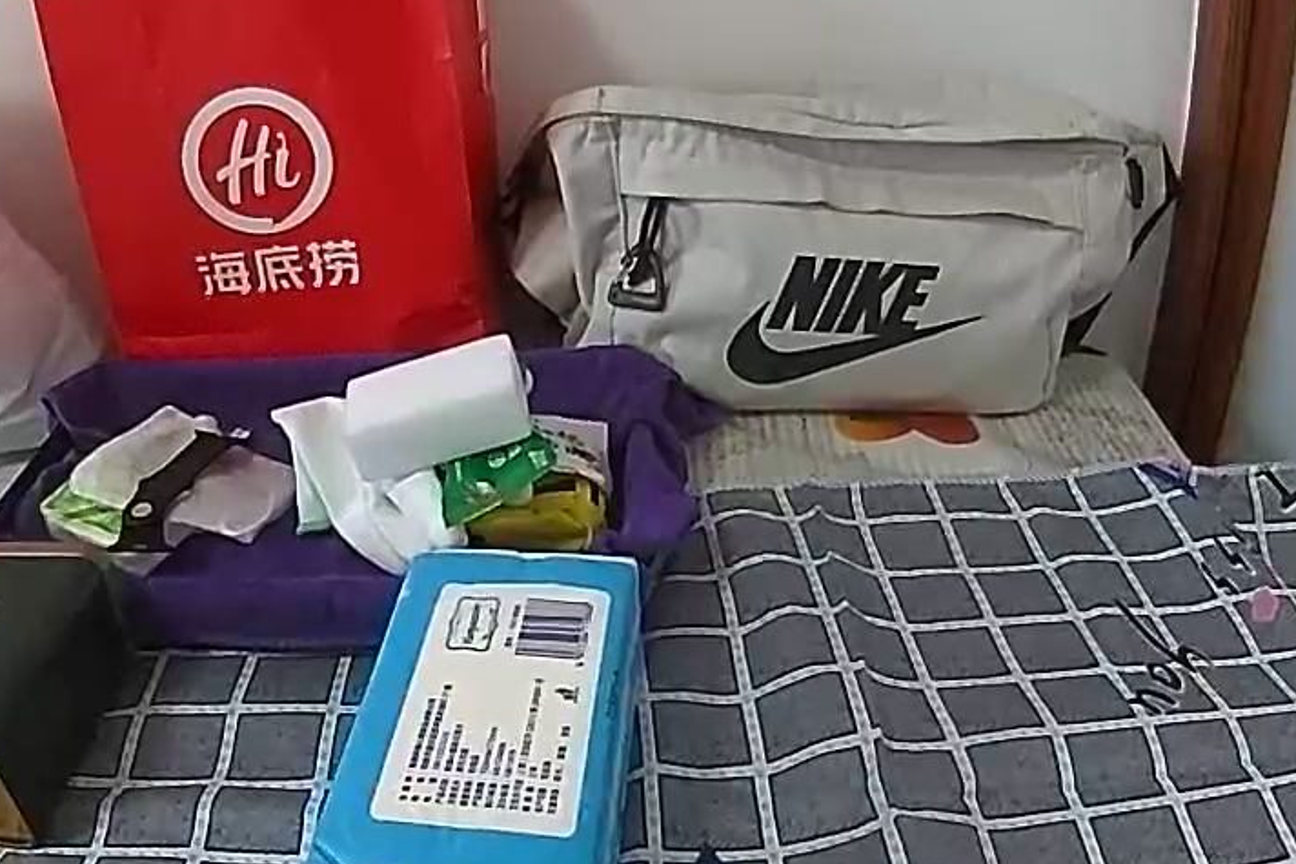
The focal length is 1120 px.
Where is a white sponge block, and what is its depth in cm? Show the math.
Location: (445, 404)
Opposite edges: (347, 438), (526, 379)
Size in the image = √((526 − 347)² + (438 − 379)²) = 188 px
Real size ≈ 8.4 cm
Distance = focal length × real size ÷ size in the image = 1120 × 8.4 ÷ 188 = 50.0 cm
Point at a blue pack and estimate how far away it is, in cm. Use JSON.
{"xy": [465, 839], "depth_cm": 33.4}
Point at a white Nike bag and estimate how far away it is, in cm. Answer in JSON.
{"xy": [789, 248], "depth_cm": 56.8}
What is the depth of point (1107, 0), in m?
0.597
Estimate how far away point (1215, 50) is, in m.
0.583
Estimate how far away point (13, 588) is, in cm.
43.9
